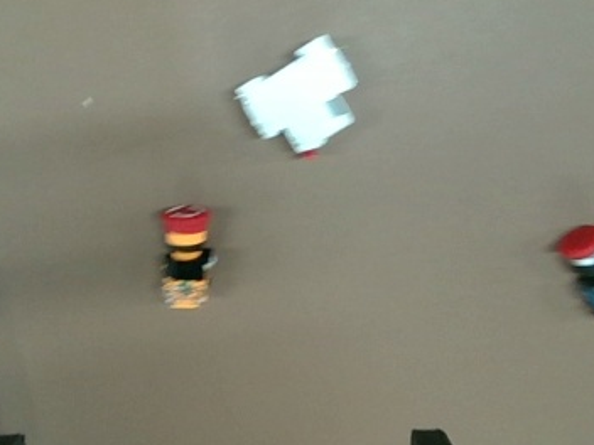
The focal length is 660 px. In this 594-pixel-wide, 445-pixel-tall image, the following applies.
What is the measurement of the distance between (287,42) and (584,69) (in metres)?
0.23

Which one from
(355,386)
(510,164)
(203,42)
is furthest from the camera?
(355,386)

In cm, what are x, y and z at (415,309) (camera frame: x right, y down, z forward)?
(9.9, 7.2, 55.4)

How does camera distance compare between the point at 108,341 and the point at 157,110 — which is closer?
the point at 157,110

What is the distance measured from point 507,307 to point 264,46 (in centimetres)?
29.5

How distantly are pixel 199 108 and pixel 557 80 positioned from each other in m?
0.28

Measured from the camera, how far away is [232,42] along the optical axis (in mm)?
498

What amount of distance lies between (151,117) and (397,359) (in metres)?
0.29

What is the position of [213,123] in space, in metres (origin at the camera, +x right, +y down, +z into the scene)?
(-0.066, -0.078, 0.511)

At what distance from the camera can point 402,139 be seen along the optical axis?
0.52m

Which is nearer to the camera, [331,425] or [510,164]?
[510,164]

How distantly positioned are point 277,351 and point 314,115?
0.20 m

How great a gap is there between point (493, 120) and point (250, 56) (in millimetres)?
198

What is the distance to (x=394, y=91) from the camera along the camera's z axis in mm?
514

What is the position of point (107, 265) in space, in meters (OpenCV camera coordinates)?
(-0.157, 0.035, 0.531)

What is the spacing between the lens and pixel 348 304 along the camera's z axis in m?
0.55

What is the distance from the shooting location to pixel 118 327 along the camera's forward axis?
54.3 centimetres

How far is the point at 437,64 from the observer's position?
1.678 feet

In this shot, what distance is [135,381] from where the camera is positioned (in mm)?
555

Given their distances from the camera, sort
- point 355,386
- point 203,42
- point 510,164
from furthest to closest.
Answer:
point 355,386
point 510,164
point 203,42

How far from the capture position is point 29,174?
51.1cm

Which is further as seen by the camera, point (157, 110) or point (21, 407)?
point (21, 407)

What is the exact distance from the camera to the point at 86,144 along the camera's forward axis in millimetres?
509
